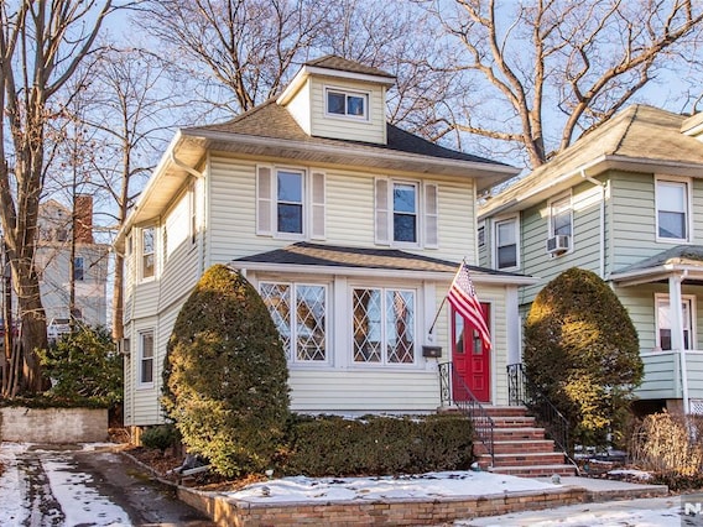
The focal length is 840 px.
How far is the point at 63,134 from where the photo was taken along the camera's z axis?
21.8 meters

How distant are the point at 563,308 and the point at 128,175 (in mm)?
19272

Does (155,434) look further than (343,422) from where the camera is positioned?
Yes

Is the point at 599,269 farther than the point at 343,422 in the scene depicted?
Yes

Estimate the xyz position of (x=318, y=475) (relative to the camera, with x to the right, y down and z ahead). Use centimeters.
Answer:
(-49, 314, 1249)

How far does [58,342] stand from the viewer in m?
25.1

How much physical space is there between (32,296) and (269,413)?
13330mm

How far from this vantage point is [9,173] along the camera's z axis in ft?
81.7

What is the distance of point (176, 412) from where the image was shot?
1271 cm

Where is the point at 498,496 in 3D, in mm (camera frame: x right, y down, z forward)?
(1931, 3072, 11074)

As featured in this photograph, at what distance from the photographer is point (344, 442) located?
1274 cm

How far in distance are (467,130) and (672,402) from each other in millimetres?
16322

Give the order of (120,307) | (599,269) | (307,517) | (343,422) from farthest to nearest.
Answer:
(120,307)
(599,269)
(343,422)
(307,517)

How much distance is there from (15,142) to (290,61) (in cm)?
1013

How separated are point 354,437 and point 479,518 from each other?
2697 mm

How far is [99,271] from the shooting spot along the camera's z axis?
37418 mm

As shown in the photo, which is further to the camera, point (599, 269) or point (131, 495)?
point (599, 269)

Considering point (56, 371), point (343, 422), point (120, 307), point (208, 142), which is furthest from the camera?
point (120, 307)

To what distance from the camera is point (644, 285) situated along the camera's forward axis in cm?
1897

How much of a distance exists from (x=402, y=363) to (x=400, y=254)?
2.23 m

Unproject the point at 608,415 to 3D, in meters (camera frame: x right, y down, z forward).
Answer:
(4.27, 2.52, 13.95)

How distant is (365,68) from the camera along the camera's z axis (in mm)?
17498

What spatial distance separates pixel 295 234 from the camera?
16.3 meters
